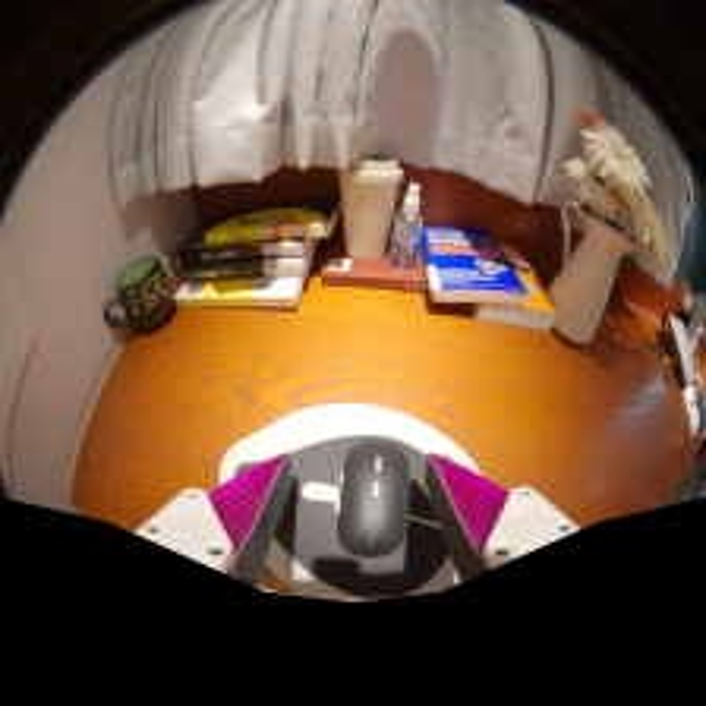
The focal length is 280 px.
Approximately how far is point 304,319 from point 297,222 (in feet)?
0.491

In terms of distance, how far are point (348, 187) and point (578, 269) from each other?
1.244 ft

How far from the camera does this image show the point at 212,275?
1.263ft

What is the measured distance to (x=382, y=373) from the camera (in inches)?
12.58

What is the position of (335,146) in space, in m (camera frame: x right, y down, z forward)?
(-0.021, -0.238, 0.253)

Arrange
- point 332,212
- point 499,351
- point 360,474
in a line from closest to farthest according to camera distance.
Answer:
point 360,474, point 499,351, point 332,212

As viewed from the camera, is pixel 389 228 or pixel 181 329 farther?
pixel 389 228

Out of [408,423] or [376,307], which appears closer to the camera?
[408,423]

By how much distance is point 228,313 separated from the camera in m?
0.382

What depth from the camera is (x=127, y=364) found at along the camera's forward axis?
31.5cm

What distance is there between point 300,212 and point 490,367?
0.367 metres

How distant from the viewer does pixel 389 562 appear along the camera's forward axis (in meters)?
0.185

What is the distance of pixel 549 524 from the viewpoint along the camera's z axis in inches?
2.47

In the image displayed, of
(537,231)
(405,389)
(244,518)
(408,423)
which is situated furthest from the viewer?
(537,231)

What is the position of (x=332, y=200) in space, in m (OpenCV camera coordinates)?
(-0.038, -0.271, 0.438)

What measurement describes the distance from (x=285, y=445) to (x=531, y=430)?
27.9 cm

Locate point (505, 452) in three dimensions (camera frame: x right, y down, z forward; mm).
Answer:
(166, 109, 253)

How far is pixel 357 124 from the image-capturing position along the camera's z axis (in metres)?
0.238

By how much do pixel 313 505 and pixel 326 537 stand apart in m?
0.033

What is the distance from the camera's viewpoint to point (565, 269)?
34.3 centimetres

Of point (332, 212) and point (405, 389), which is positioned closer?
point (405, 389)

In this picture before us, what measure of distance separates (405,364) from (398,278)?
14.6cm

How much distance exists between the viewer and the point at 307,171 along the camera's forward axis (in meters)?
0.418
